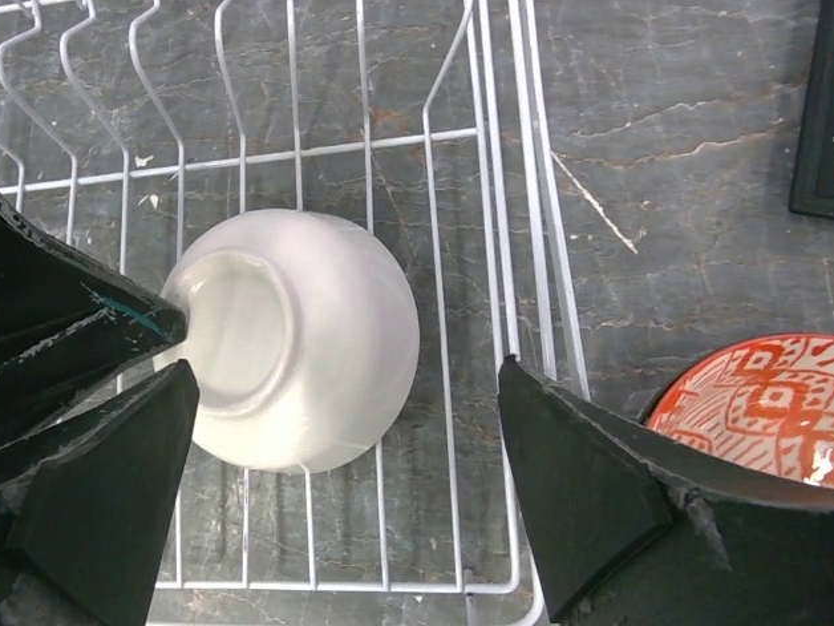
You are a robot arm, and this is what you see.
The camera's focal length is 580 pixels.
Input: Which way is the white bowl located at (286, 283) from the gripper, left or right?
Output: left
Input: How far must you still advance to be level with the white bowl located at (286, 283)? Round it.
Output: 2 inches
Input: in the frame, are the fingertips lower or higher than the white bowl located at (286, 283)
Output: lower
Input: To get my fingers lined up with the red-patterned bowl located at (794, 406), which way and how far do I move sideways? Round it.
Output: 6 inches right
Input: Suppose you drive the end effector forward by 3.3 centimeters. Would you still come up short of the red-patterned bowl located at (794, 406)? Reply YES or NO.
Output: NO
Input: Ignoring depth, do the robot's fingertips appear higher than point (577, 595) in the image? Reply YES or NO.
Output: YES
